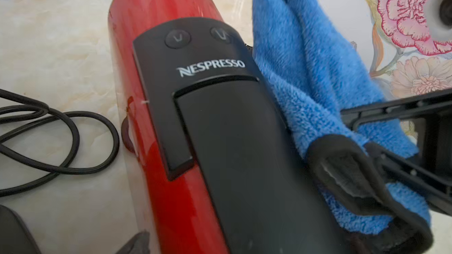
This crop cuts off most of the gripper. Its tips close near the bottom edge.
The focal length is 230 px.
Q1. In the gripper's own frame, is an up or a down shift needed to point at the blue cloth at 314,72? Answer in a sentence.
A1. In the gripper's frame, the vertical direction toward the blue cloth at 314,72 is up.

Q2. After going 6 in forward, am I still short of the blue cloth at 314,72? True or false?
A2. False.

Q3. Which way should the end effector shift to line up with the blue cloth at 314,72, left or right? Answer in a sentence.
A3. Aligning the TCP with the blue cloth at 314,72 requires a shift to the right.

